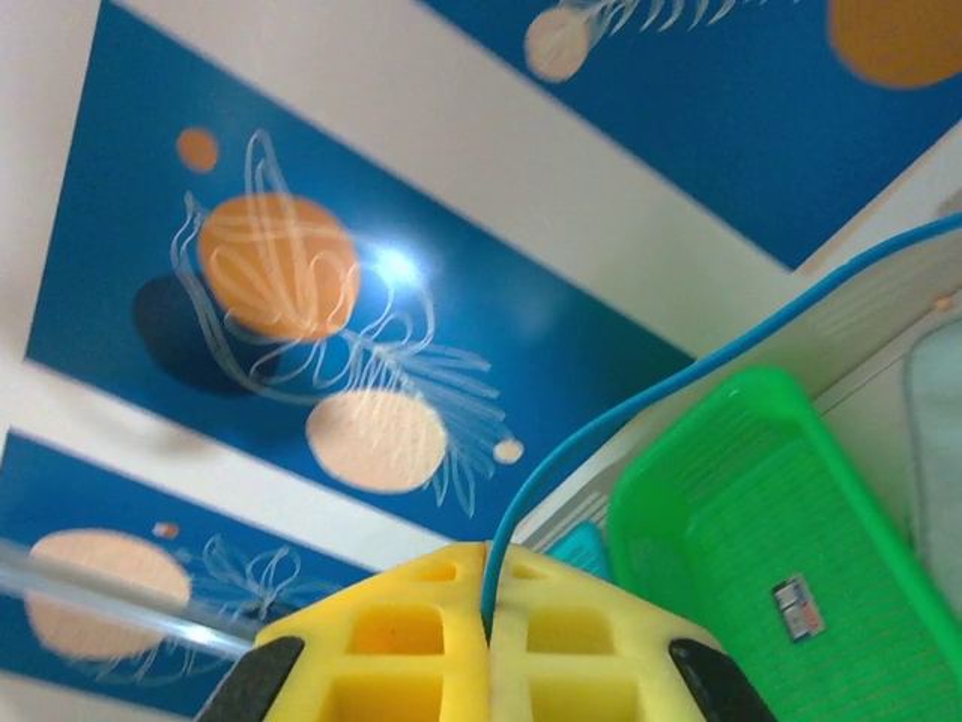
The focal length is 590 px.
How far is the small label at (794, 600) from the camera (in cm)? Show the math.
Actual size ~ 5.1 cm
Edges: (786, 581), (810, 636)
Size in the image = sqrt((810 - 786)**2 + (636 - 581)**2) = 60 px
Depth = focal length * actual size / size in the image = 590 * 5.1 / 60 = 50.1 cm
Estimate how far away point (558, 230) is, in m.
0.544
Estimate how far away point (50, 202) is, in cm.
54.2
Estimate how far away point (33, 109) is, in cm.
49.3
